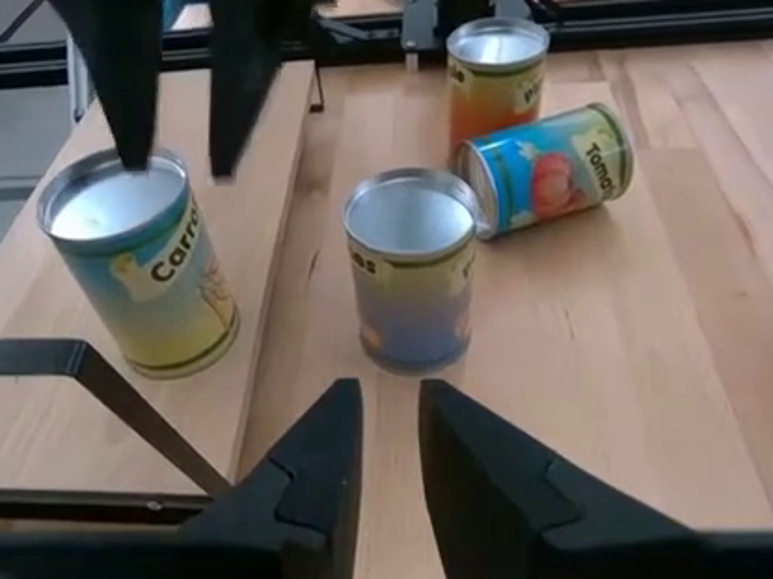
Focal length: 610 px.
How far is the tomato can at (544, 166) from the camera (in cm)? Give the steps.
Physical size ≈ 6.1 cm
Edge pixels: (532, 123), (559, 214)
Size in pixels = √((559 − 532)² + (214 − 123)²) = 95 px
Distance from the camera = focal length × physical size / size in pixels = 610 × 6.1 / 95 = 39.2 cm
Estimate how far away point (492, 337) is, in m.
0.37
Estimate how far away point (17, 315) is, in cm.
36.4
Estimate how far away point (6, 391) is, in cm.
32.5
